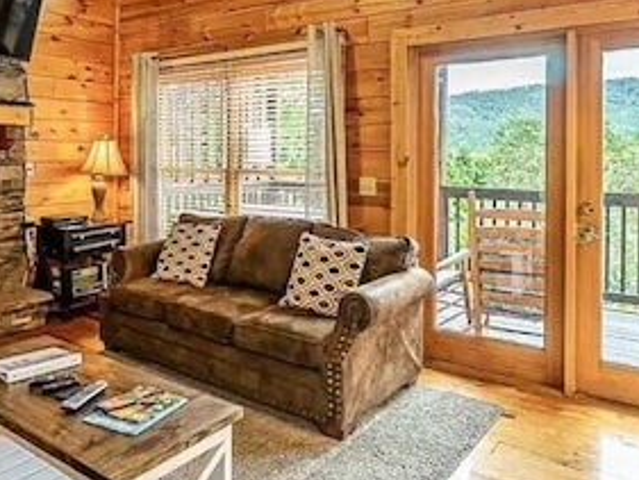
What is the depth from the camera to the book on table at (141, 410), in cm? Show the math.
Edge pixels: (94, 426), (182, 394)
True size parallel to the image plane ≈ 31.6 cm
Size in the image = √((182 - 94)² + (426 - 394)²) = 94 px
Focal length ≈ 590 px
Depth = focal length · true size / size in the image = 590 · 31.6 / 94 = 198.3 cm
